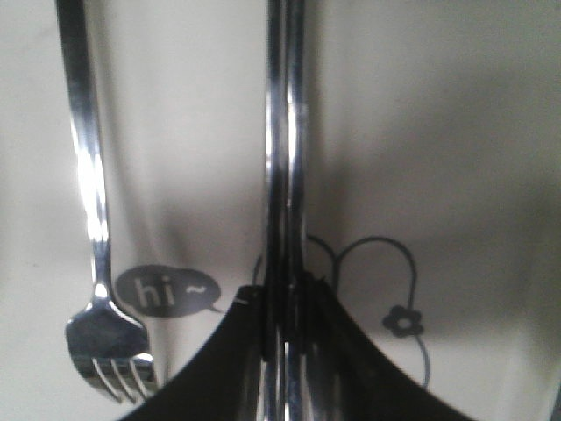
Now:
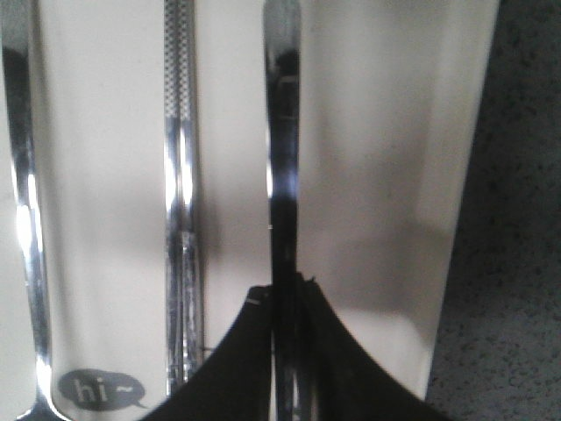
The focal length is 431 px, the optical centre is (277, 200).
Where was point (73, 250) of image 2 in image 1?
[132, 109]
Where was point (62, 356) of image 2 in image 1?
[121, 249]
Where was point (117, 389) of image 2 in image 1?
[188, 290]
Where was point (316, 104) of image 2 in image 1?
out of view
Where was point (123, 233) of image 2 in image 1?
[195, 84]
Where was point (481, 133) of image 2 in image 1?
out of view
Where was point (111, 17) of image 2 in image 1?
out of view
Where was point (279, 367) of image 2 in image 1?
on the gripper
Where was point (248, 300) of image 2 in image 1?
on the gripper
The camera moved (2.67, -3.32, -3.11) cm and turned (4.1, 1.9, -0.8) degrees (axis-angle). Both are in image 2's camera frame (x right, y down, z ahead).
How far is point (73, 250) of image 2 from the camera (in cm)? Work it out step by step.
Match in image 1: (132, 109)
Lens distortion: small
Corrected for the turn = (132, 109) rotated by (-4.1, -1.9, 0.8) degrees = (119, 138)
Disparity in y = 138 - 250 = -112 px
Pixels from centre = 138 - 200 = -62 px
Depth = (focal length * move down - pixels from centre * move ahead) / disparity = (431 * (-3.32) - (-62) * (-3.11)) / (-112) = (-1430.92 - 192.82) / (-112) = -1623.74 / (-112) = 14.5 cm
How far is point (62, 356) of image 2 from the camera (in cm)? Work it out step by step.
Match in image 1: (121, 249)
Lens distortion: small
Corrected for the turn = (121, 249) rotated by (-4.1, -1.9, 0.8) degrees = (102, 279)
Disparity in y = 279 - 356 = -77 px
Pixels from centre = 279 - 200 = 79 px
Depth = (focal length * move down - pixels from centre * move ahead) / disparity = (431 * (-3.32) - 79 * (-3.11)) / (-77) = (-1430.92 - (-245.69)) / (-77) = -1185.23 / (-77) = 15.4 cm
